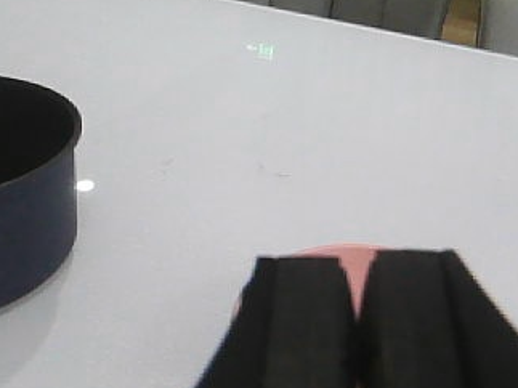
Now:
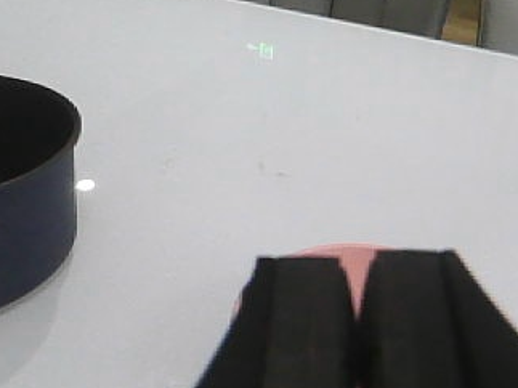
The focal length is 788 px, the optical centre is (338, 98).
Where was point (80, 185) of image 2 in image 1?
[81, 185]
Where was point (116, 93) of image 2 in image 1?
[116, 94]
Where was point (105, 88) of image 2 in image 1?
[105, 89]
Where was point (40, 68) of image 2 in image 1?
[41, 68]
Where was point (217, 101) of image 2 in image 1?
[217, 102]
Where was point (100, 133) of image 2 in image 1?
[100, 134]
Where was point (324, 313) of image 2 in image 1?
on the gripper
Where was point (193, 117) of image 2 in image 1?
[193, 118]
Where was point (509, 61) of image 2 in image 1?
[508, 62]
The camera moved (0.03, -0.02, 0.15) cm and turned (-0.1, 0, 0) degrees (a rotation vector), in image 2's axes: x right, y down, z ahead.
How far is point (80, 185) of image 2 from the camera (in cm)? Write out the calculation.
Match in image 1: (81, 185)
Lens distortion: small
Without the rotation = (81, 185) rotated by (0.1, 0, 0) degrees = (81, 184)
Shift in x = 81 - 80 = 1 px, too small to triangulate
Depth by eye ≈ 58.9 cm
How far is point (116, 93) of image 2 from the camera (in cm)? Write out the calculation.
Match in image 1: (116, 94)
Lens distortion: small
Without the rotation = (116, 94) rotated by (0.1, 0, 0) degrees = (116, 93)
Shift in x = 116 - 116 = 0 px, too small to triangulate
Depth by eye ≈ 74.4 cm
